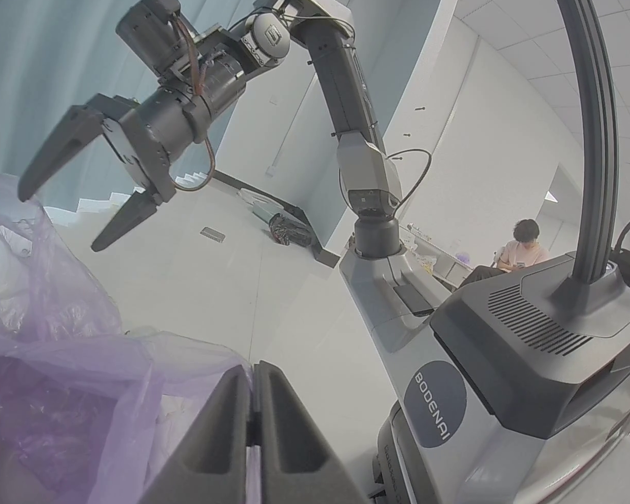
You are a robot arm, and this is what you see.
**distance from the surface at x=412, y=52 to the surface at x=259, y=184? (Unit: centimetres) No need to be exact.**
172 cm

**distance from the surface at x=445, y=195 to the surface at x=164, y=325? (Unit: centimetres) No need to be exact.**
270 cm

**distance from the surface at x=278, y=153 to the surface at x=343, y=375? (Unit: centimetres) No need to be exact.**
213 cm

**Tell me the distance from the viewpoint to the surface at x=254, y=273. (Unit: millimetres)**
1100 mm

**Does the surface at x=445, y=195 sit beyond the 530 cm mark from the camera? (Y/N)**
N

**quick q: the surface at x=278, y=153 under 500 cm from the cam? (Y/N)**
Y

